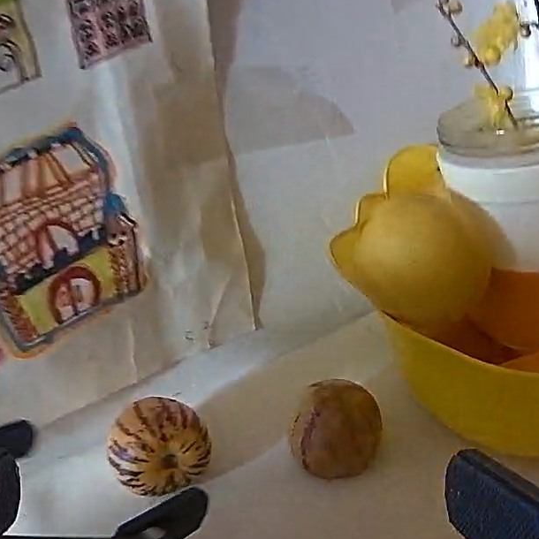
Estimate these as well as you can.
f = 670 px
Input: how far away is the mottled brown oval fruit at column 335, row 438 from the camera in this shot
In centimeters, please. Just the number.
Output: 31.4
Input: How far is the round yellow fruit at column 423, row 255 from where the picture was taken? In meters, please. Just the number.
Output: 0.251
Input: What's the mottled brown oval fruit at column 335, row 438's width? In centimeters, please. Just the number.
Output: 4.5
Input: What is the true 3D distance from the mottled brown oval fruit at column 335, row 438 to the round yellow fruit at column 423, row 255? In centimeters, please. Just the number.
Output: 10.8
